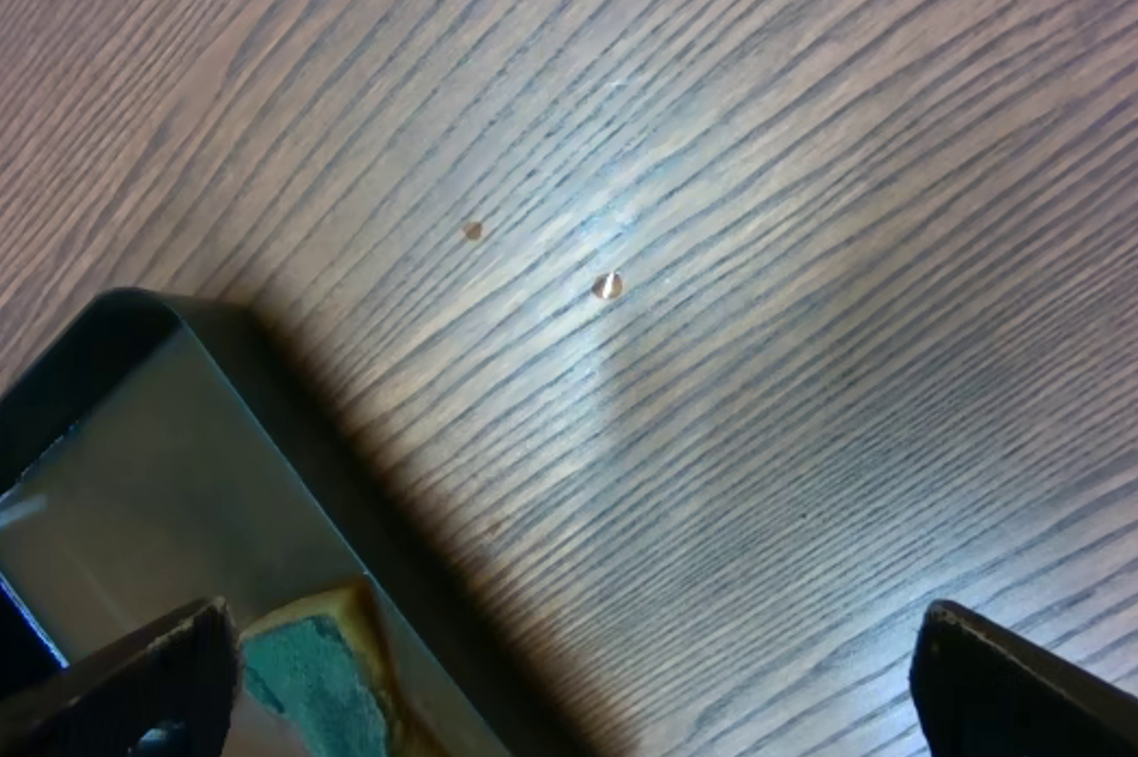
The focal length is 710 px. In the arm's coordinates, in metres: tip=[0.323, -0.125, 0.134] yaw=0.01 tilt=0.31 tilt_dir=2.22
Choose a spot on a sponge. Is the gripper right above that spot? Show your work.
Sponge: at (318, 664)
Going straight down, the gripper lands at: (657, 410)
Gap right in the image: about -0.115 m
Gap up in the image: about -0.094 m
Image right, in the arm's axes = (cos(yaw), sin(yaw)) = (cos(0.01), sin(0.01)) = (1.000, 0.010)
Image up, in the arm's axes = (-sin(yaw), cos(yaw)) = (-0.010, 1.000)
Move = gap right * image right + gap up * image up = -0.115 * (1.000, 0.010) + (-0.094) * (-0.010, 1.000) = (-0.114, -0.095) m
Target = tip + move = (0.323, -0.125) + (-0.114, -0.095) = (0.209, -0.220) m
Distance to move = sqrt((-0.114)^2 + (-0.095)^2) = 0.148 m
Lined up (within 0.02 m)? 0.148 >= 0.02, so no
